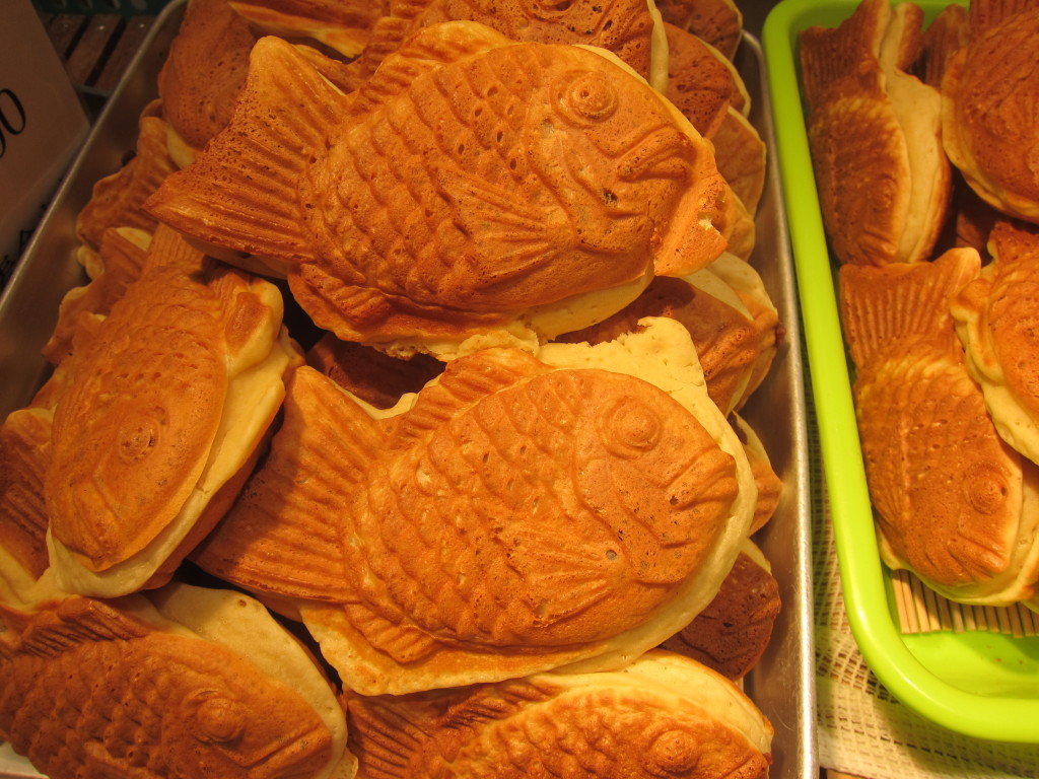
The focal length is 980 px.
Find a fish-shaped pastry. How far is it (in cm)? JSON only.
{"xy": [453, 188], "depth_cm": 24.2}
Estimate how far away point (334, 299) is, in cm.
26.2
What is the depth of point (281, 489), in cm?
25.4
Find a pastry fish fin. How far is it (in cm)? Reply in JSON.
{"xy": [298, 499], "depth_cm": 25.4}
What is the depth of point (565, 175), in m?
0.240
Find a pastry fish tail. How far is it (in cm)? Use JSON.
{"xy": [259, 161], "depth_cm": 25.7}
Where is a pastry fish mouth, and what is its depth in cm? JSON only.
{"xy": [656, 156], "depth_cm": 24.2}
